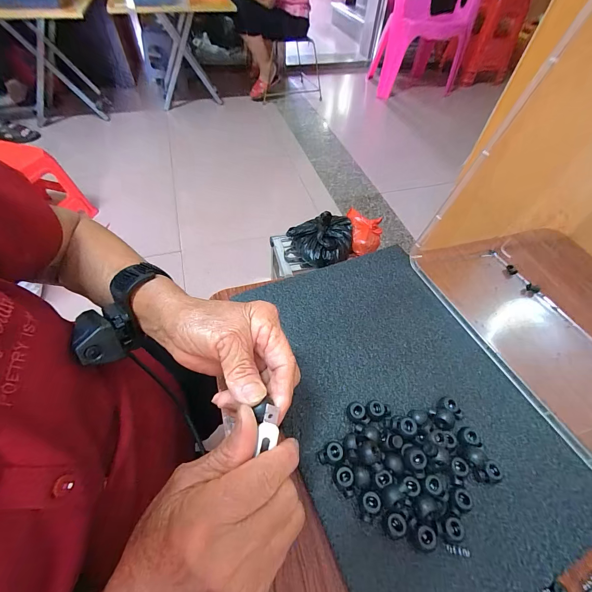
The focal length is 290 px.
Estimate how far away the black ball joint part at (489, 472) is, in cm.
25.0
